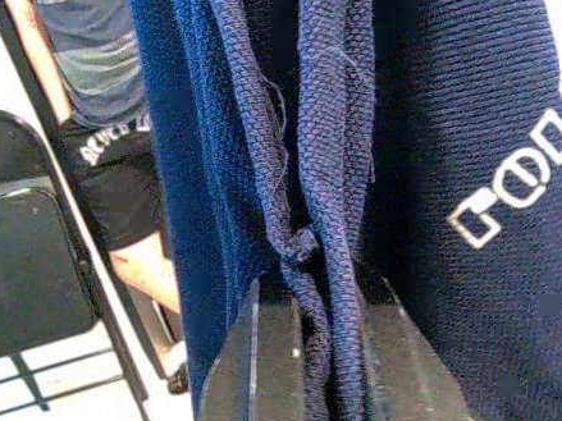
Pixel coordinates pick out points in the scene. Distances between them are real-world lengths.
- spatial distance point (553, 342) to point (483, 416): 2.0 cm
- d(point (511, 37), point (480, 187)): 2.7 cm
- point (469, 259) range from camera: 9.8 cm
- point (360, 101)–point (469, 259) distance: 3.8 cm
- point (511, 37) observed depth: 8.6 cm
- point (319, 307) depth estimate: 7.9 cm
